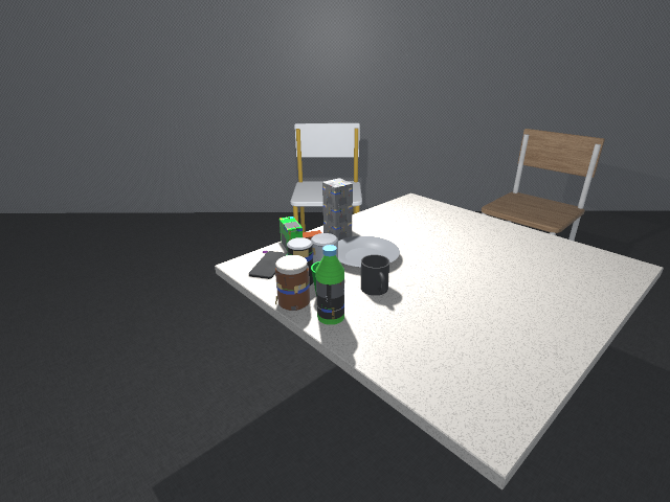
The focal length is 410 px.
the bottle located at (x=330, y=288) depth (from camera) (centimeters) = 89.7
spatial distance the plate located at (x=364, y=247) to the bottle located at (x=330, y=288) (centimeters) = 41.4
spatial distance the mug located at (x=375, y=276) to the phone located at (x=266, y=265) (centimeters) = 34.1
